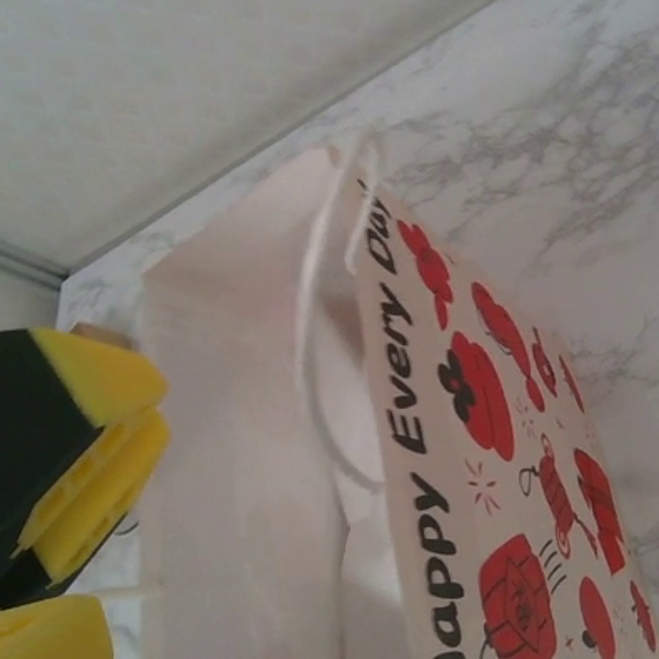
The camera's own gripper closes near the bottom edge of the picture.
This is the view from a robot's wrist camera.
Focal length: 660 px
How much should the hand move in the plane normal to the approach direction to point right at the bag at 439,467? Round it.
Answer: right by 1 centimetre, down by 5 centimetres
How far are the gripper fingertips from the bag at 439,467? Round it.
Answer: 13 centimetres
